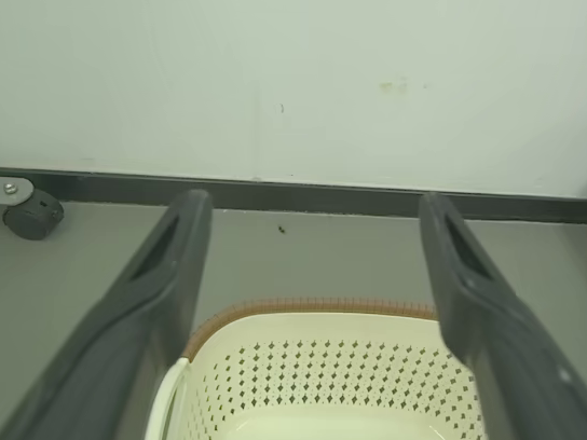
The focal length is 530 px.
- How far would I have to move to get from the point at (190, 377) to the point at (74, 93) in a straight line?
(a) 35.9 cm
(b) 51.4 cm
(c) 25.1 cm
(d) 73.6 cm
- a
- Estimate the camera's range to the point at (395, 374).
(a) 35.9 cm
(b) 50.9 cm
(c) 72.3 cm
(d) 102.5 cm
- b
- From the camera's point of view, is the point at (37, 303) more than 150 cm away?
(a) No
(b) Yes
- a
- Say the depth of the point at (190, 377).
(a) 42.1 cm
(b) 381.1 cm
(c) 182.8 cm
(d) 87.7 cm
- a
